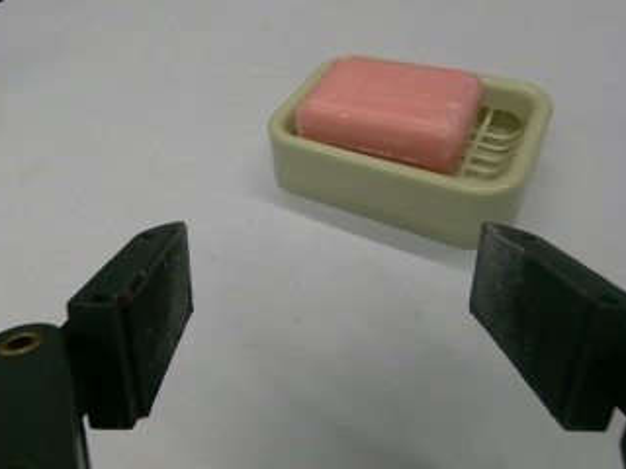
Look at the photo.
| cream soap dish in view | yes |
| sensor-to-pixel (x=96, y=26) distance (centimetres) | 40.3 |
